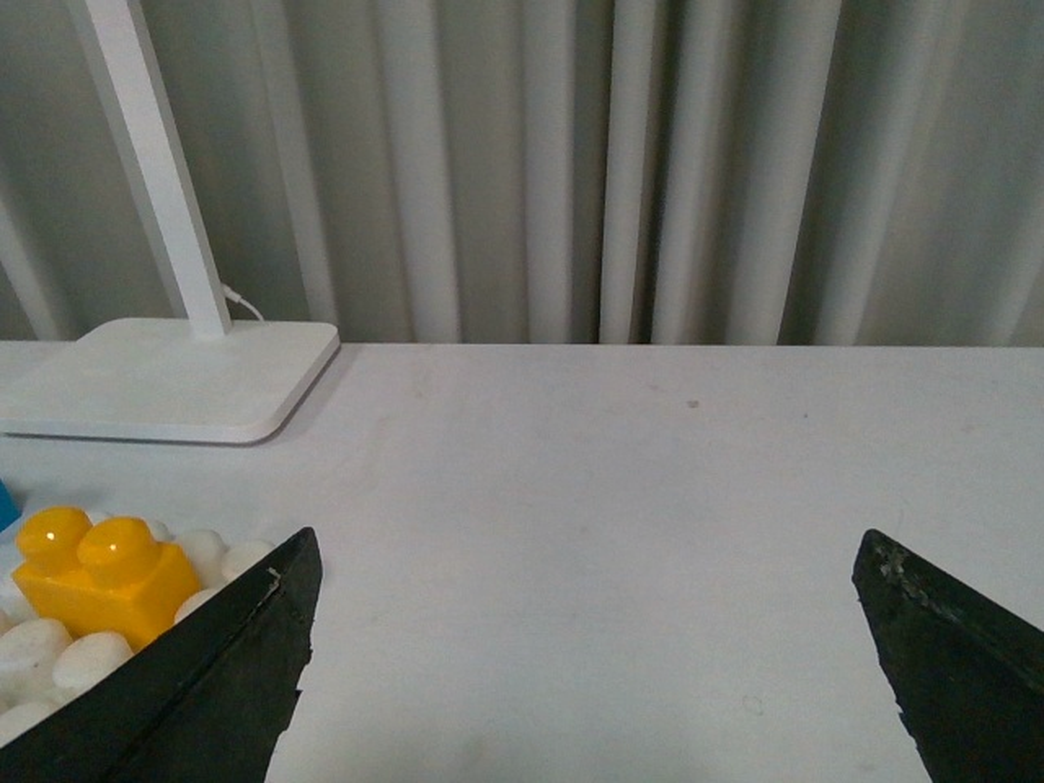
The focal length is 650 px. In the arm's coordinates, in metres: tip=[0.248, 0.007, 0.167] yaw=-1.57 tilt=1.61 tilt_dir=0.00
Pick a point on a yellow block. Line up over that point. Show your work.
Yellow block: at (103, 578)
Where the gripper would land: below the picture
Gap right in the picture: about -0.177 m
Gap up in the picture: about 0.113 m
Picture right, in the arm's axes = (cos(yaw), sin(yaw)) = (cos(-1.57), sin(-1.57)) = (0.001, -1.000)
Picture up, in the arm's axes = (-sin(yaw), cos(yaw)) = (1.000, 0.001)
Move = gap right * picture right + gap up * picture up = -0.177 * (0.001, -1.000) + 0.113 * (1.000, 0.001) = (0.113, 0.177) m
New position = tip + move = (0.248, 0.007) + (0.113, 0.177) = (0.361, 0.184) m
Distance to move = sqrt(0.113^2 + 0.177^2) = 0.210 m
Lined up before the move (within 0.02 m)? 0.210 >= 0.02, so no
